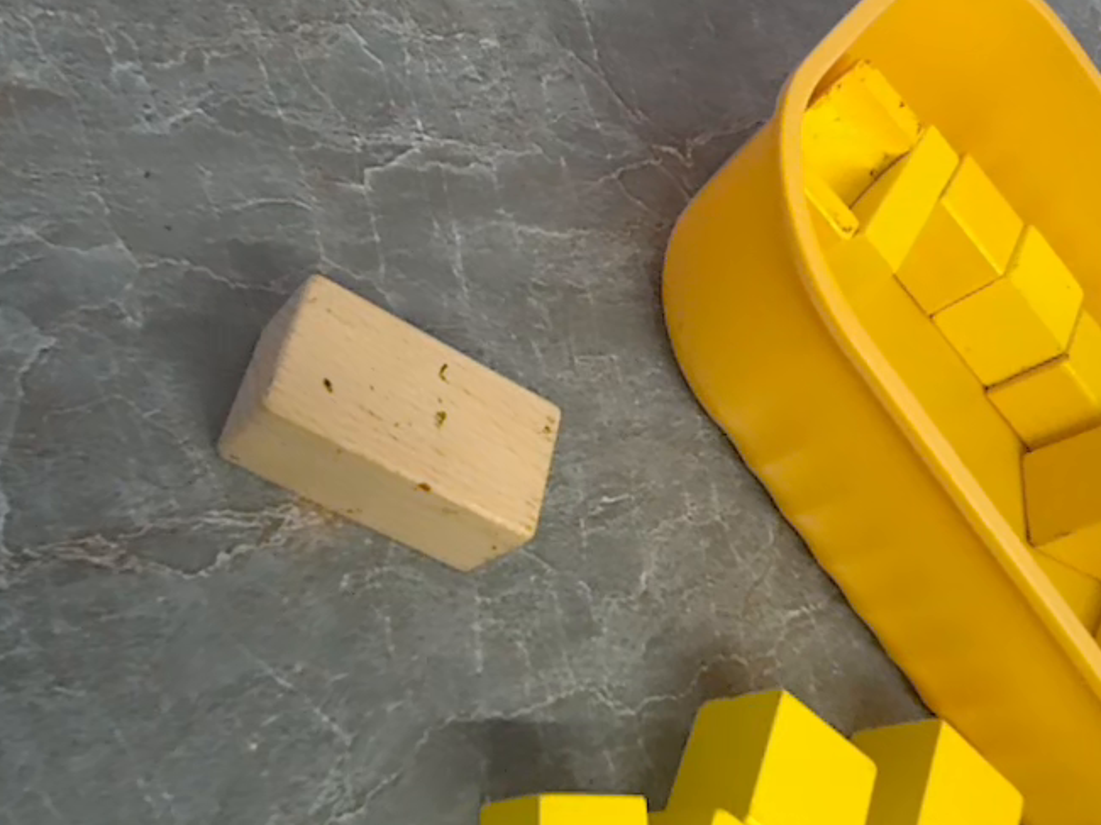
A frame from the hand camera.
Query: Compared with the spot now at the image centre, does the plain tan wooden block located at 368,419 slip out of the picture earlier or later when the camera turns right?
Result: earlier
Query: Does a band rising from the image's bottom edge touch the yellow rounded block located at 944,807 before it touches the plain tan wooden block located at 368,419?
Result: yes
Query: Suppose the image were accidentally flipped left-to-right. On which side of centre would the plain tan wooden block located at 368,419 then be, left or right?
Result: right
Query: If the robot kept only the right half of the image, would the yellow rounded block located at 944,807 still be visible?
Result: yes
